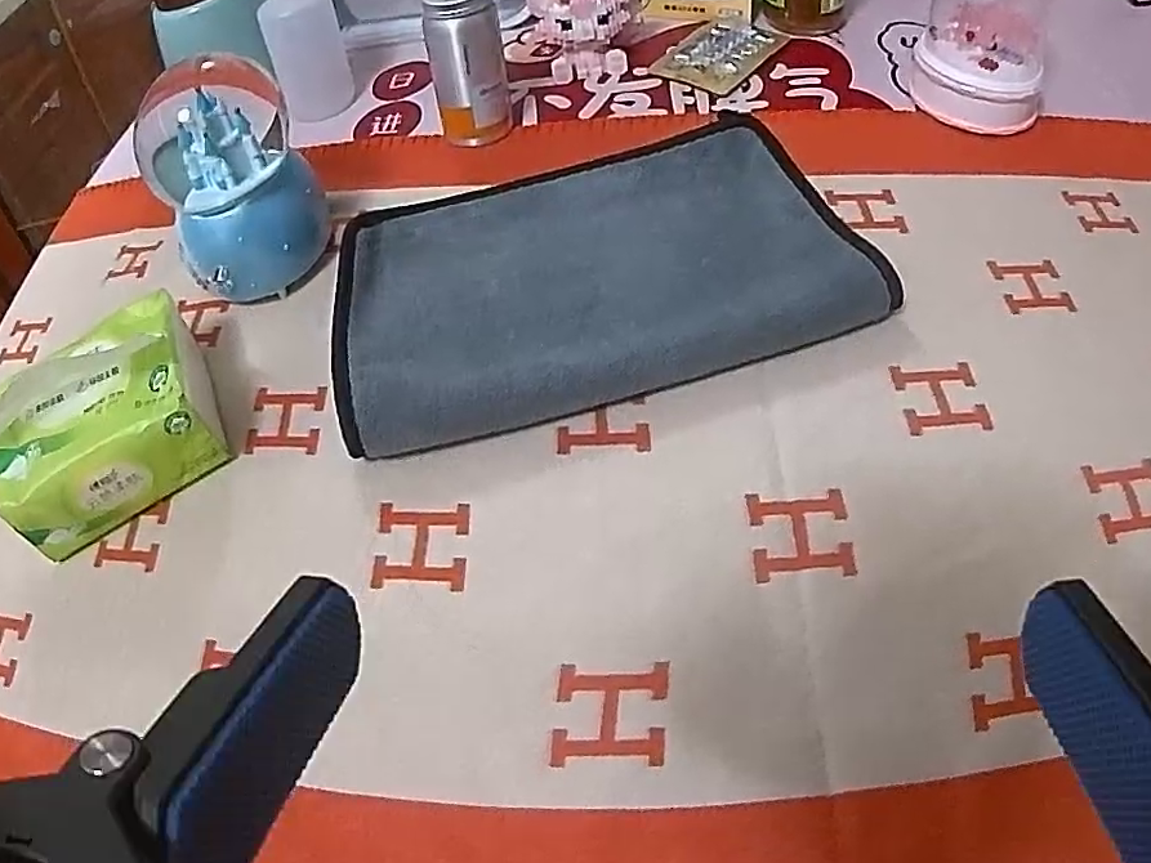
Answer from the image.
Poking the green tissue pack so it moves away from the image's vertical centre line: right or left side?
right
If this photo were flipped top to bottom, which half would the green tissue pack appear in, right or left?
left
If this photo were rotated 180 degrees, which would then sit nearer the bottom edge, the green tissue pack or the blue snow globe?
the blue snow globe
